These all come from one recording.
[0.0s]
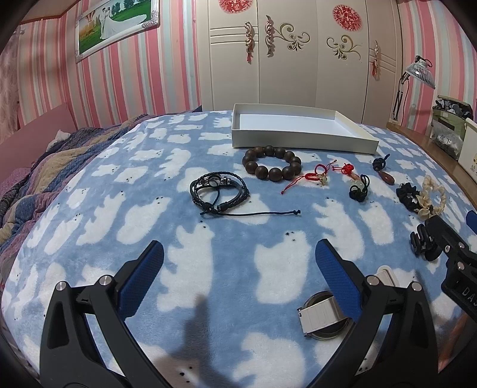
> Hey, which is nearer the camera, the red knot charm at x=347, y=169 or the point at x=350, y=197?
the point at x=350, y=197
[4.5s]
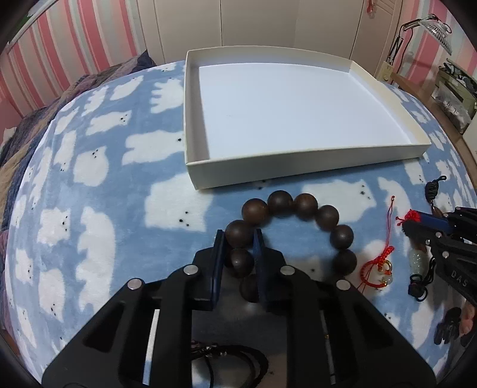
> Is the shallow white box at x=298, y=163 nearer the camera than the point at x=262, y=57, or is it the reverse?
the shallow white box at x=298, y=163
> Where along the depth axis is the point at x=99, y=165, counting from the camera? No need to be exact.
15 centimetres
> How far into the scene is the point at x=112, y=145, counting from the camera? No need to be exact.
16 centimetres
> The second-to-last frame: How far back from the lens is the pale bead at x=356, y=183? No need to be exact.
25 centimetres
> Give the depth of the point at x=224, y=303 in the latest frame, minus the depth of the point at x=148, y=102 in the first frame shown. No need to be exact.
-159 centimetres
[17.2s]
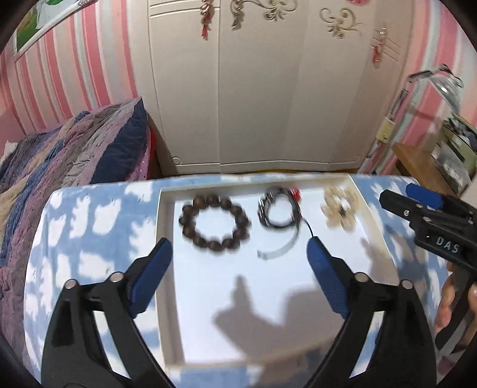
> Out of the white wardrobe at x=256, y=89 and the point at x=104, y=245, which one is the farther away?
the white wardrobe at x=256, y=89
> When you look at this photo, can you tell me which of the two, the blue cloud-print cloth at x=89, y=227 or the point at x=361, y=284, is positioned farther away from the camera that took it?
the blue cloud-print cloth at x=89, y=227
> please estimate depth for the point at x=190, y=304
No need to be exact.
19 centimetres
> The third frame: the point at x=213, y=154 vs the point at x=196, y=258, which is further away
the point at x=213, y=154
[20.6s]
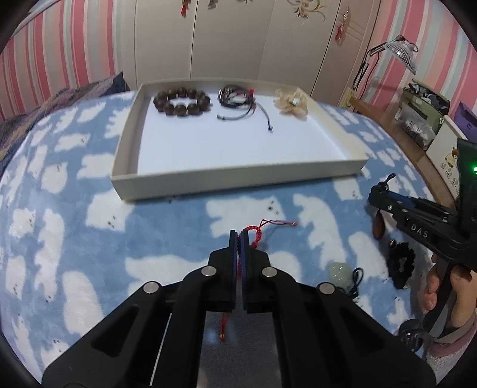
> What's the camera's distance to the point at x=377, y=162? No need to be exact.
29 centimetres
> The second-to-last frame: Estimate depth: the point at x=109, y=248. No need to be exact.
22 centimetres
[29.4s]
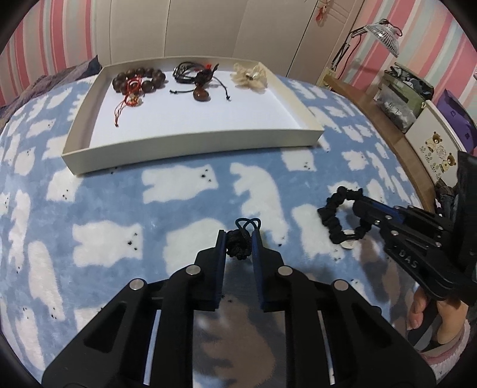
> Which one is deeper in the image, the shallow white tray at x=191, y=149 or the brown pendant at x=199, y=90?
the brown pendant
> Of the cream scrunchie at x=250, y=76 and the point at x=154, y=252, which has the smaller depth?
the point at x=154, y=252
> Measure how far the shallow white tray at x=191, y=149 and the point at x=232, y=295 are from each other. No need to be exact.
14 centimetres
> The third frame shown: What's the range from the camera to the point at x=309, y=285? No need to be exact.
21 centimetres
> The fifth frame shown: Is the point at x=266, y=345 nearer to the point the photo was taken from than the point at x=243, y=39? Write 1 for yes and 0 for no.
1
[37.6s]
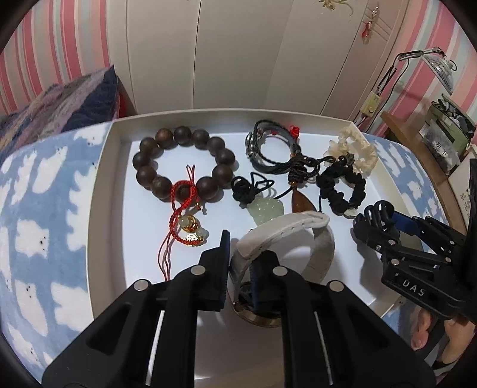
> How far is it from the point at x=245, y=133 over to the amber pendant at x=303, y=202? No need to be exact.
11 centimetres
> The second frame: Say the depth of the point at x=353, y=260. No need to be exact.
10 centimetres
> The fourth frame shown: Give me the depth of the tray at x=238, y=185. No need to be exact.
19 centimetres
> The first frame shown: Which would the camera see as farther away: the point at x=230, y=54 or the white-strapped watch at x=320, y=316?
the point at x=230, y=54
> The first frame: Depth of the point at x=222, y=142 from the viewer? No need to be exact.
36 centimetres
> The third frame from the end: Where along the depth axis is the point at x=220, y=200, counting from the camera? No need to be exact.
18 centimetres
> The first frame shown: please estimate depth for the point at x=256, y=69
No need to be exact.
100 centimetres
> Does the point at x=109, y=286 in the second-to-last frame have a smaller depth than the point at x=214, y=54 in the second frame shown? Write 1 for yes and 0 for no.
1
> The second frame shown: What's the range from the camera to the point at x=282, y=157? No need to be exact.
12 centimetres
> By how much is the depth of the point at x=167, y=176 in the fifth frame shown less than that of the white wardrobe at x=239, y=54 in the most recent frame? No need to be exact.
51 centimetres
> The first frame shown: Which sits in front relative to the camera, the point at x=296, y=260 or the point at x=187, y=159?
the point at x=296, y=260
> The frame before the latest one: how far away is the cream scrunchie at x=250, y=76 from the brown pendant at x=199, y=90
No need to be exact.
12 centimetres
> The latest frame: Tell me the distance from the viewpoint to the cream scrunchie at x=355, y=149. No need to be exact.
21 centimetres
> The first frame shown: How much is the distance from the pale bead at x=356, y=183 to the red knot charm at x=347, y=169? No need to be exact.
3 centimetres
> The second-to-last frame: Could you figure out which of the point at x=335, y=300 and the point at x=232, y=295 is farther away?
the point at x=232, y=295
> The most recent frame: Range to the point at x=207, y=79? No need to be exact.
78 centimetres
